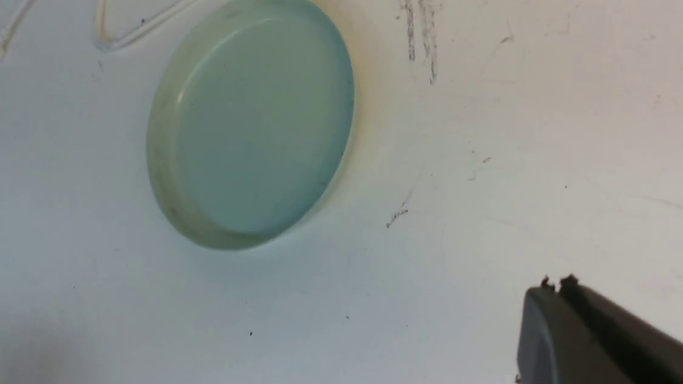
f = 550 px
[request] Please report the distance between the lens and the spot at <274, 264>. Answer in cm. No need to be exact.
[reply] 38 centimeters
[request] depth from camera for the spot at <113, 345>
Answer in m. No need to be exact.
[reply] 0.45 meters
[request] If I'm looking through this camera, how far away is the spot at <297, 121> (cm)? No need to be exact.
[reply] 38 centimeters
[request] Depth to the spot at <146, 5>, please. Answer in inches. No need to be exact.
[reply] 19 inches
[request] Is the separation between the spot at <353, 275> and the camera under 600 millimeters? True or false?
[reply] True
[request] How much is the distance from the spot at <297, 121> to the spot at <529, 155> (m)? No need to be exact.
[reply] 0.16 meters
